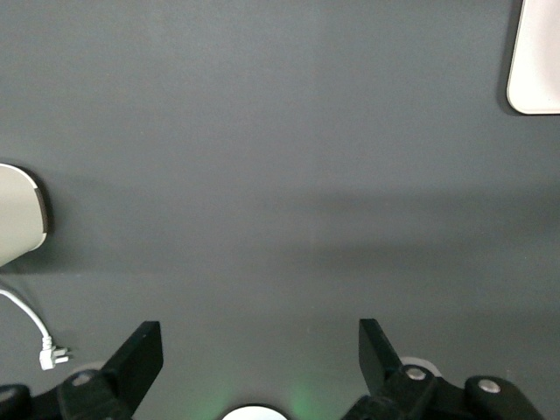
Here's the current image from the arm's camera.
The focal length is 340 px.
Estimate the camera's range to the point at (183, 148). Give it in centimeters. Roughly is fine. 49
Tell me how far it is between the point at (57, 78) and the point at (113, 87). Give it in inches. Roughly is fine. 3
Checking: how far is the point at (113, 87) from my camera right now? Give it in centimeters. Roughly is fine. 46
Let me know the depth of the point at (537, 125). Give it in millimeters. 471
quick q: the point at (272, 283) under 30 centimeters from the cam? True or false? False.
